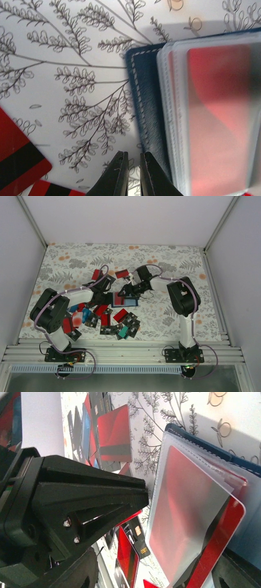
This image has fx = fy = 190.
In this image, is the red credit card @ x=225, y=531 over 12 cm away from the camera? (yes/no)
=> No.
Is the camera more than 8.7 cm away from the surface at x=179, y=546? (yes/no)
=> Yes.
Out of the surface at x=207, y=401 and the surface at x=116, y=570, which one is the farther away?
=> The surface at x=116, y=570.
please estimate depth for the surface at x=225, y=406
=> 8.4 cm.
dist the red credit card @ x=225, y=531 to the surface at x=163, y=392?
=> 9.8 cm.
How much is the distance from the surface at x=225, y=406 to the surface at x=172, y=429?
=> 3.5 cm.
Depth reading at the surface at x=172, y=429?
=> 11.2 cm.
